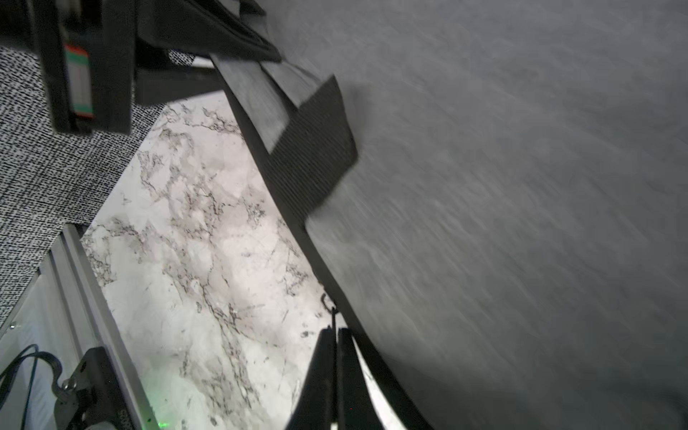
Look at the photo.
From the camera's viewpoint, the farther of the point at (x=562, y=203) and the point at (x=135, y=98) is the point at (x=135, y=98).
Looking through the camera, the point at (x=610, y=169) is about 8 cm away.
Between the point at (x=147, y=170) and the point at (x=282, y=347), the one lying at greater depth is the point at (x=147, y=170).
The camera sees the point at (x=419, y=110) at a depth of 10 cm.
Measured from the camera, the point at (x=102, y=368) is 23 cm away.
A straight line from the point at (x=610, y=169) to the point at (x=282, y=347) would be 19 cm long.
